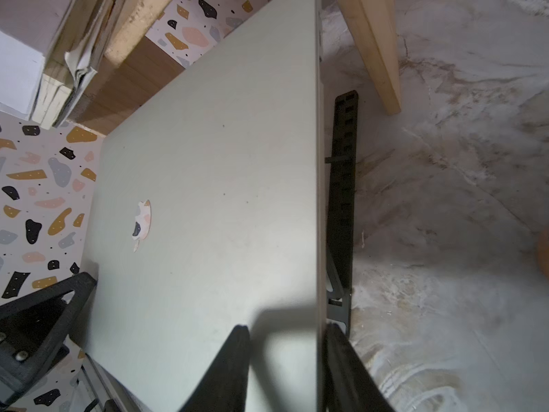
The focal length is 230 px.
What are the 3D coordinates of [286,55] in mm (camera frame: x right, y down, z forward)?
(6, -70, 114)

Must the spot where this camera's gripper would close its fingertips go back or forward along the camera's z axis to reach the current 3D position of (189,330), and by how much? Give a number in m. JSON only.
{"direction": "forward", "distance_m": 0.033}

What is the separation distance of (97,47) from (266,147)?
224 millimetres

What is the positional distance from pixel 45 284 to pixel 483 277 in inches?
31.73

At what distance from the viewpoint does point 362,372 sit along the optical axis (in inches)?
2.61

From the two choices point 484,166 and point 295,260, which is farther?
point 484,166

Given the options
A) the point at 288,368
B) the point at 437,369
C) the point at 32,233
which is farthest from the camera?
the point at 32,233

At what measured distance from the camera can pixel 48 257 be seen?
56.9 centimetres

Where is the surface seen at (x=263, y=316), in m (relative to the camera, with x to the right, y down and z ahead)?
(-0.005, 0.044, 0.099)

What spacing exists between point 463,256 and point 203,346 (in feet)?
0.661

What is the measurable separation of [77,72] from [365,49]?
10.32 inches

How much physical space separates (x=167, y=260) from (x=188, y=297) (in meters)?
0.033

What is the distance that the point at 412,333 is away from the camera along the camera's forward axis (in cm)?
18.9

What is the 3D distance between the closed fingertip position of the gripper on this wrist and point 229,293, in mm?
35

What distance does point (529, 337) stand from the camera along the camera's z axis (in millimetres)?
147

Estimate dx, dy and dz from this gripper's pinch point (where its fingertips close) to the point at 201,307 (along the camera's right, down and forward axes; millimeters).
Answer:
(-44, 0, 29)

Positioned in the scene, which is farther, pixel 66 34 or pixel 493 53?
pixel 66 34

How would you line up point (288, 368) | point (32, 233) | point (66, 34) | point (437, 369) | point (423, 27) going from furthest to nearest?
point (32, 233), point (423, 27), point (66, 34), point (437, 369), point (288, 368)

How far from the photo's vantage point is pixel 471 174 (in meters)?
0.191

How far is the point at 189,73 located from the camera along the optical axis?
0.585ft

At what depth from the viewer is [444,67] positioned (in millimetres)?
229

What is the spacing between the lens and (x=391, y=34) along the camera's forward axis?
0.246m

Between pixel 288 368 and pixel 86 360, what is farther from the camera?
pixel 86 360

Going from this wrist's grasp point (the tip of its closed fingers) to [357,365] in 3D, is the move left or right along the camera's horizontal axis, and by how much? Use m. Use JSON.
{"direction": "right", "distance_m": 0.019}

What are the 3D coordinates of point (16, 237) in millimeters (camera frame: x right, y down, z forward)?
(-560, 63, 534)

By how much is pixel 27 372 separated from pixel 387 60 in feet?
1.267

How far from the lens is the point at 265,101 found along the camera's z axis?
11.8 cm
